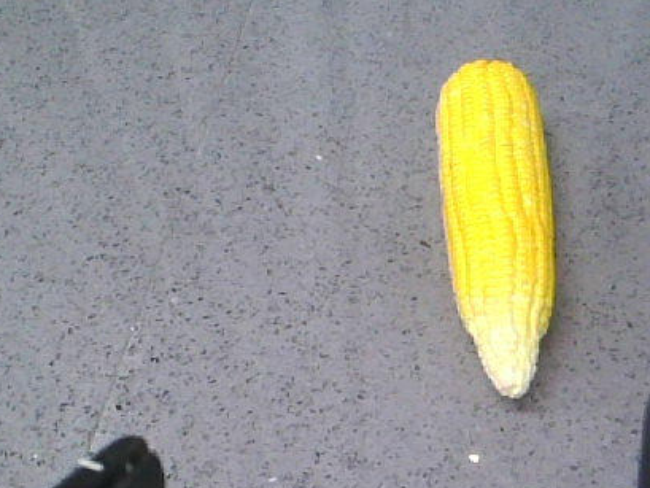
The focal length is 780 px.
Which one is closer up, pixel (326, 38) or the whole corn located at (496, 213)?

The whole corn located at (496, 213).

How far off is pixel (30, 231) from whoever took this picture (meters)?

Approximately 0.386 m.

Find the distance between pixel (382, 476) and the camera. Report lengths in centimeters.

Approximately 29.3 cm.

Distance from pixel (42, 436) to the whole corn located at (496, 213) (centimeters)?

Approximately 20.1 cm.

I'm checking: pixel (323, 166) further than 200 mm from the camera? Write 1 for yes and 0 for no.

1

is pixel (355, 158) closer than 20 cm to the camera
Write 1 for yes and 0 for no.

0

